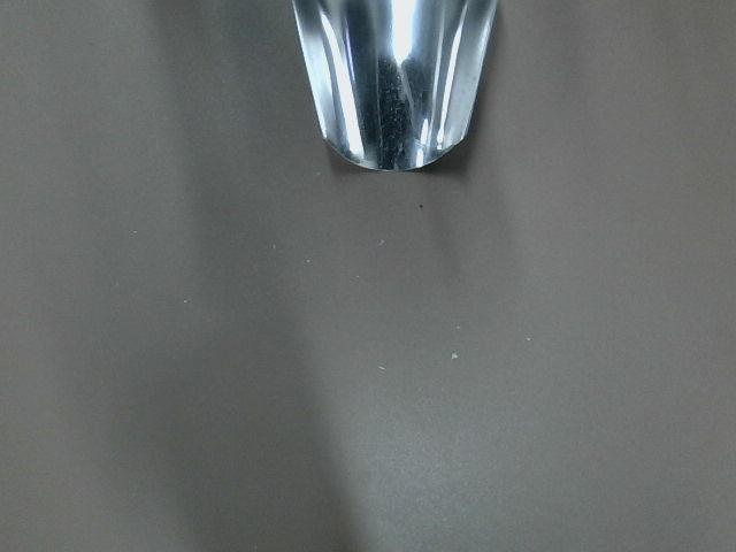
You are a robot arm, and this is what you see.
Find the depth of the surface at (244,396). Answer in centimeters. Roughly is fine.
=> 28 cm
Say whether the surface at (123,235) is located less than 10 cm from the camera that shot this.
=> no
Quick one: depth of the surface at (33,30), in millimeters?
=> 270 mm
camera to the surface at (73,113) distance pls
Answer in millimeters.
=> 272 mm
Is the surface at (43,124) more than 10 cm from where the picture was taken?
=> yes
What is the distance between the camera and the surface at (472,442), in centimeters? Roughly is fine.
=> 28 cm
